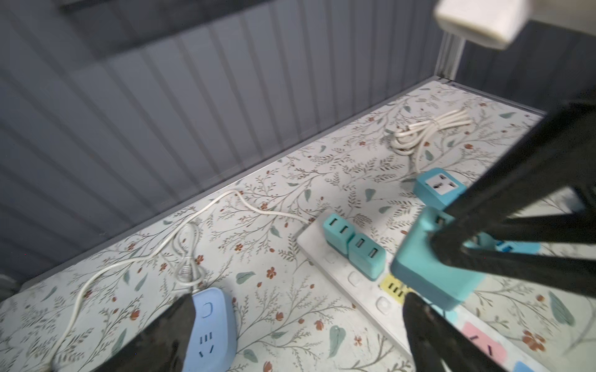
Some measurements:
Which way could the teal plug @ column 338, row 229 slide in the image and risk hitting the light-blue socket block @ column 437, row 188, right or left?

Right.

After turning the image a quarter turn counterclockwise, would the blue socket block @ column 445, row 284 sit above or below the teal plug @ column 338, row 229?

Above.

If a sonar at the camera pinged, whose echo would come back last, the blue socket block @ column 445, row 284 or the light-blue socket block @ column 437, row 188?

The light-blue socket block.

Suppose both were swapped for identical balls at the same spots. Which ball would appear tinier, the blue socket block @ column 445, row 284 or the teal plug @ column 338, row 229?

The teal plug.

